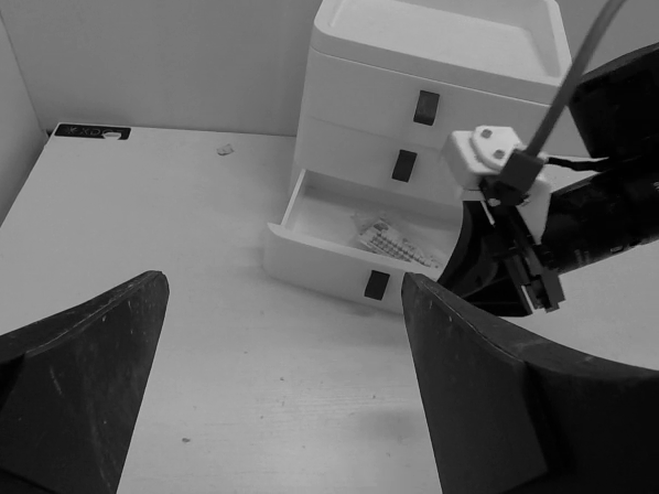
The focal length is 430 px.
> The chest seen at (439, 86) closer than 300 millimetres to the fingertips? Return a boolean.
false
